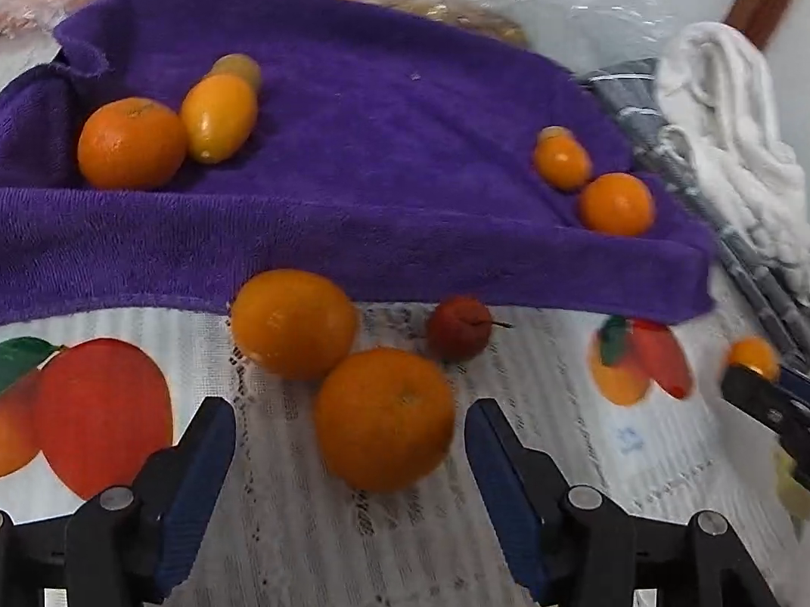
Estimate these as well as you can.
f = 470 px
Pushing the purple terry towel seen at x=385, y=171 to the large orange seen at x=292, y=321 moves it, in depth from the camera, closer
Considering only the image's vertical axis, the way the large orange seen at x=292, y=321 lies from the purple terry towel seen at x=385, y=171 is down.
